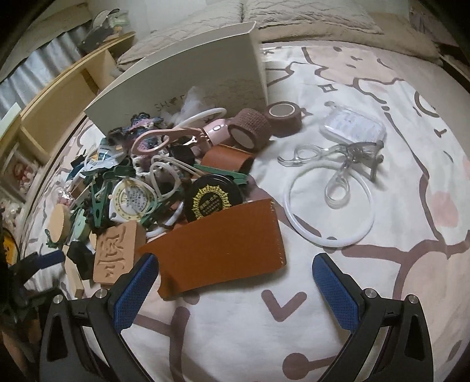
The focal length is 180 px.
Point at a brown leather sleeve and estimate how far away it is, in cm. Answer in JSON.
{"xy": [220, 250], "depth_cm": 10.7}
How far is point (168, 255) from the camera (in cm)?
12.0
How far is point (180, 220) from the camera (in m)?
0.157
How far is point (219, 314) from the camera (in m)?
0.107
